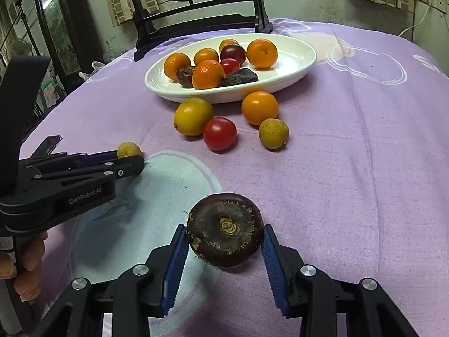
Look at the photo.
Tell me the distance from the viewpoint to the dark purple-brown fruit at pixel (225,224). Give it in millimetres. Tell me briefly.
It's 111mm away.
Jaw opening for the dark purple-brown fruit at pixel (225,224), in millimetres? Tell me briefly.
41mm or so.
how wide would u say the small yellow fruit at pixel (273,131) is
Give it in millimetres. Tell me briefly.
About 27mm.
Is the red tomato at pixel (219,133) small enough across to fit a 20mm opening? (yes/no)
No.
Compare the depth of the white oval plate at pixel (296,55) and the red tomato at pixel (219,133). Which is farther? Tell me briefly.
It would be the white oval plate.
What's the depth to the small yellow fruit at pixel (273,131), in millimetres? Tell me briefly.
Looks like 174mm.
